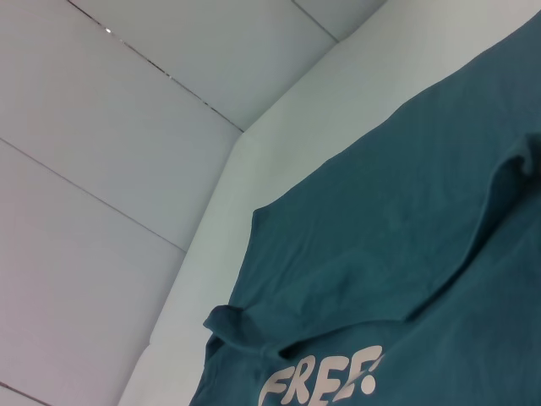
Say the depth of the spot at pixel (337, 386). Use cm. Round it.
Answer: 41 cm.
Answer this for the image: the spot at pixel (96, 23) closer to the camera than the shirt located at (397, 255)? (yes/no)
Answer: No.
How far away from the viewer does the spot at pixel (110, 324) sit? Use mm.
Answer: 957 mm.
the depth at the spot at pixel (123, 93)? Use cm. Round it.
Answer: 118 cm.
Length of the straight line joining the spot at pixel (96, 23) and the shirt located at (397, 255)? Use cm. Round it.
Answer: 100 cm.
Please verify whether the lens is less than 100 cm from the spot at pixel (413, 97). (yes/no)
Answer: Yes.
